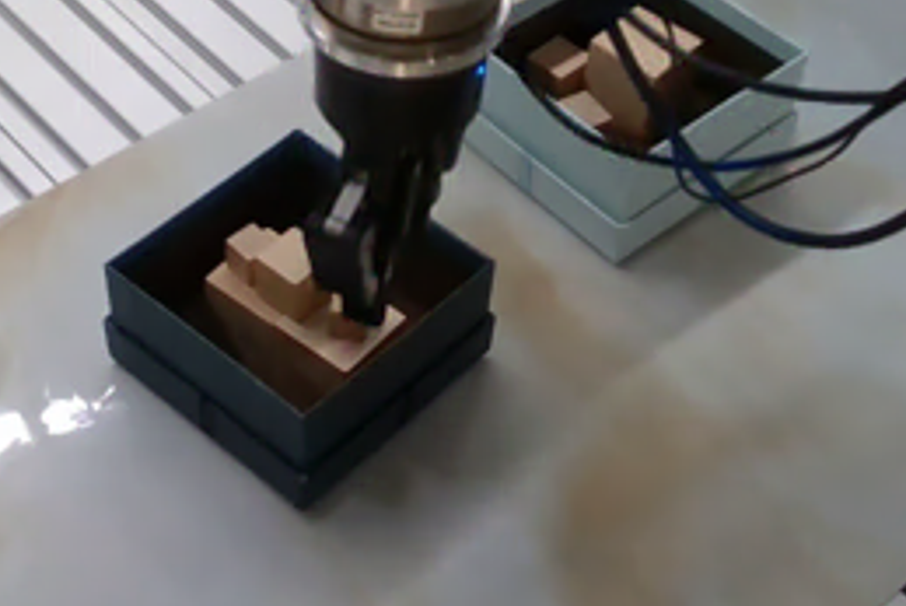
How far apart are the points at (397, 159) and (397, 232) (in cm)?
3.8
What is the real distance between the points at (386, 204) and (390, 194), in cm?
1.0
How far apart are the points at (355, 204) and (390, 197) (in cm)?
2.8
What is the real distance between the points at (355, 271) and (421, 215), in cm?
9.8
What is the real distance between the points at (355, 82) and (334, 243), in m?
0.071
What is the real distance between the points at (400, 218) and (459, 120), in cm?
6.0
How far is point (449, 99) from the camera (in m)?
0.671
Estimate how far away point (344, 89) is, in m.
0.672
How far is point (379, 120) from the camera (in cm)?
67.5
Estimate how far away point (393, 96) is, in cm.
66.3
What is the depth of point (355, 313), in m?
0.771
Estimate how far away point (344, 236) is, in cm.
68.7
